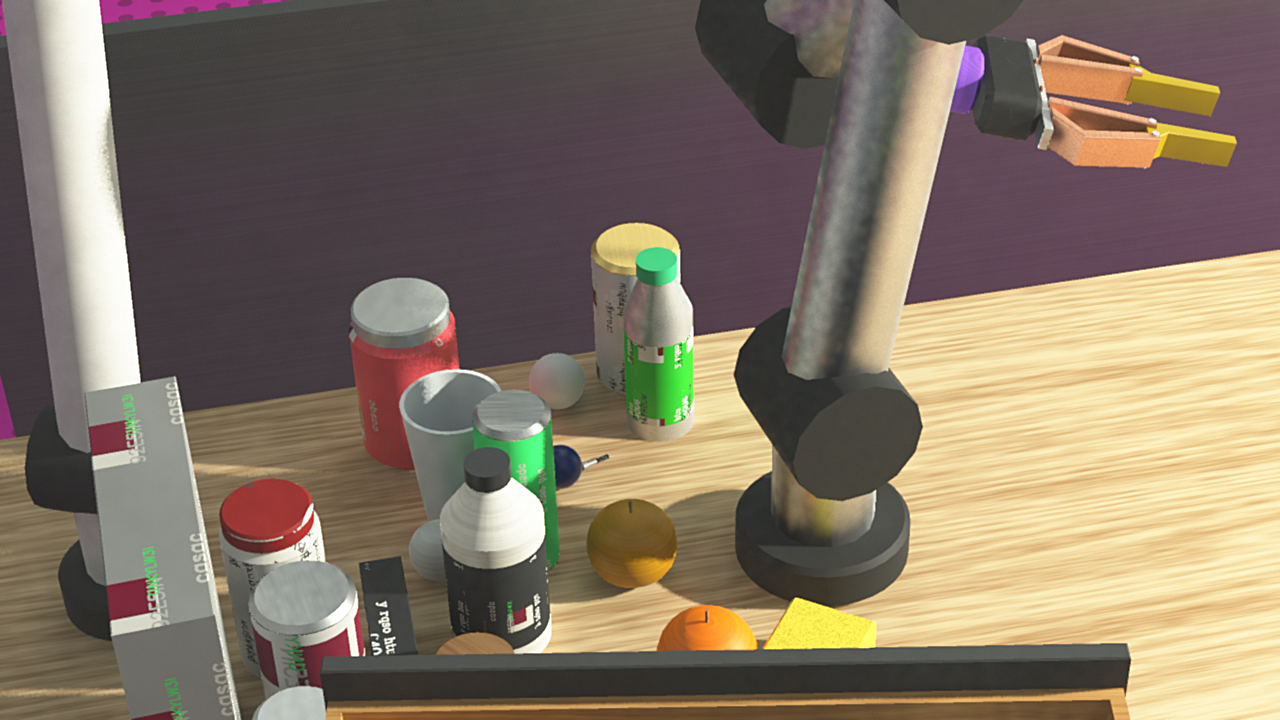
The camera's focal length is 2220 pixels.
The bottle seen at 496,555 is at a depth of 5 feet.
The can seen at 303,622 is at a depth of 4 feet.
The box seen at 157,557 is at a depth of 4 feet.
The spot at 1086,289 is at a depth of 6 feet.
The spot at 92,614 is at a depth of 5 feet.
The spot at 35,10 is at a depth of 4 feet.
